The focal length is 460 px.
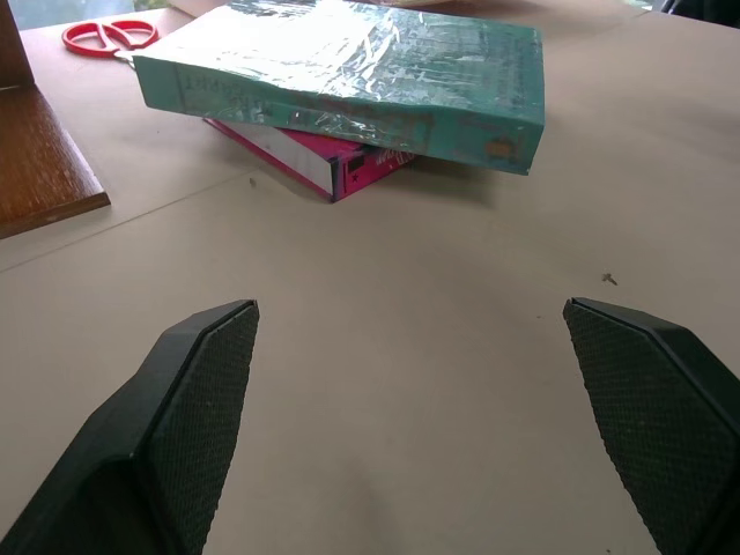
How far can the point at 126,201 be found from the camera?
26.5cm

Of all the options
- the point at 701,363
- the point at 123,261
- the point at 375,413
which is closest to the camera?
the point at 701,363

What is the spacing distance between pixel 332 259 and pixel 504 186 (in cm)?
13.3

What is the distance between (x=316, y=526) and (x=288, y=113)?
0.695ft

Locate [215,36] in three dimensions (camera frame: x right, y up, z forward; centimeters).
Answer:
(-10.1, 16.0, 29.5)

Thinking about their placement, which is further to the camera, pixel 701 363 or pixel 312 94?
pixel 312 94

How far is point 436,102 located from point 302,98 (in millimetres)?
74

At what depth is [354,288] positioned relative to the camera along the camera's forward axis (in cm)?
22.2

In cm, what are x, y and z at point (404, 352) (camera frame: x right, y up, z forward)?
(1.4, -3.1, 19.2)

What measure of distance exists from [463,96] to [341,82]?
68 mm

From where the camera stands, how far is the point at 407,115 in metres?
0.244

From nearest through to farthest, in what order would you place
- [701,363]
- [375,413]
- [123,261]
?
[701,363], [375,413], [123,261]

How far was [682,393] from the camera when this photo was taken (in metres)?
0.066

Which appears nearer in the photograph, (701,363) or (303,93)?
(701,363)

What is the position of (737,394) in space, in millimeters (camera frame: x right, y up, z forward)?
(51, -16, 62)

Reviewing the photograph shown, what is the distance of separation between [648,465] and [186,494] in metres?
0.072

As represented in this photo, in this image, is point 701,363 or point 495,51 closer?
point 701,363

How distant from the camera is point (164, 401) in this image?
6.1 cm

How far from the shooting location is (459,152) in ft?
0.829

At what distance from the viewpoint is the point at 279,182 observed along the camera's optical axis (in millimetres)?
286

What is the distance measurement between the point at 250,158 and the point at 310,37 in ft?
0.300

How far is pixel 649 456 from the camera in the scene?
0.073m

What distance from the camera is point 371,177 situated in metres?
0.281
